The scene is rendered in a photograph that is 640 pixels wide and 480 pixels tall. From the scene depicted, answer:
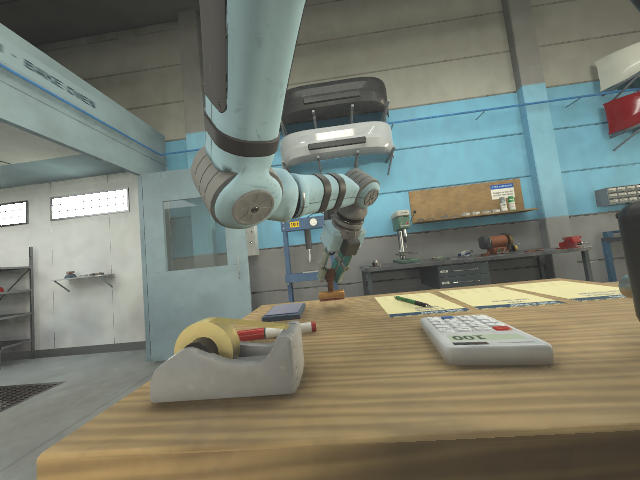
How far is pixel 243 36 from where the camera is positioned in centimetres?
15.7

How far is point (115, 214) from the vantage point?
11.945 feet

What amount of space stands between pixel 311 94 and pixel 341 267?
311.9cm

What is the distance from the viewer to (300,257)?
341.2cm

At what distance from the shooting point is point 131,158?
3.00 metres

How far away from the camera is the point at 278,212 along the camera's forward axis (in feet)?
1.04

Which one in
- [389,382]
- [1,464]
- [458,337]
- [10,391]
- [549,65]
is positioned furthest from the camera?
[549,65]

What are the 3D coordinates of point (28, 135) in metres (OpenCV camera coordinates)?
(-3.091, -1.108, 2.510)

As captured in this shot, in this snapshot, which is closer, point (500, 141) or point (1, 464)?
point (1, 464)

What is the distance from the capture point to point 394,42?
11.511 ft

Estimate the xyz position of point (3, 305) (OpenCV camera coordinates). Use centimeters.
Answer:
(-492.4, 101.9, 368.3)

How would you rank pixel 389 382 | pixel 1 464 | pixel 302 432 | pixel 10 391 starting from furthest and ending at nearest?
pixel 10 391 > pixel 1 464 > pixel 389 382 > pixel 302 432

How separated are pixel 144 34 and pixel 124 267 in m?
3.75

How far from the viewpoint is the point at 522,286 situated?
1.970 ft

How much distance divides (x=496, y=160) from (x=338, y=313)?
12.768ft

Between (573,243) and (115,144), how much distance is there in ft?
17.05

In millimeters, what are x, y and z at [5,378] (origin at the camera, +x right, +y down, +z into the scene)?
(-3860, 1700, 2905)

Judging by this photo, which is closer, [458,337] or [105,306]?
[458,337]

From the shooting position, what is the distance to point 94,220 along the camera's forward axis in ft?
12.01

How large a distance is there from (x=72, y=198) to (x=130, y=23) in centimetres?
292.6

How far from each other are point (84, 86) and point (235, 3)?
3694mm

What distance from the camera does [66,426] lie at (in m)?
1.81

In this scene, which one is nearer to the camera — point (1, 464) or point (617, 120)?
point (1, 464)
